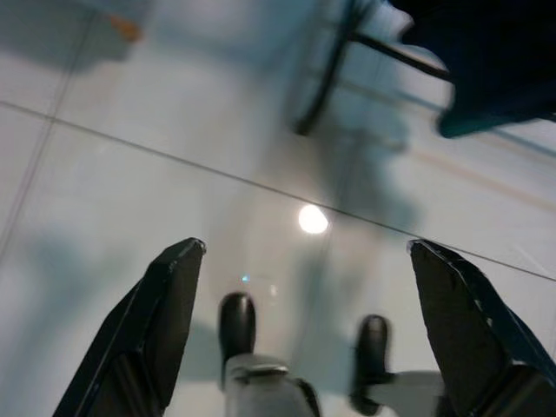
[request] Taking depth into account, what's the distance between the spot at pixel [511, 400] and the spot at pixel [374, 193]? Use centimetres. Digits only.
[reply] 68.8
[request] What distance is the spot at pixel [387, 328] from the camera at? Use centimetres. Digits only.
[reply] 71.3
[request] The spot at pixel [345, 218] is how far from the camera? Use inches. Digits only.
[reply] 28.3
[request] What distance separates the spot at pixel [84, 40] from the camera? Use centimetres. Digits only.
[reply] 67.6
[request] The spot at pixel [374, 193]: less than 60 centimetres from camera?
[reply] No.
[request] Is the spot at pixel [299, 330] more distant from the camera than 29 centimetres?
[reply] Yes.
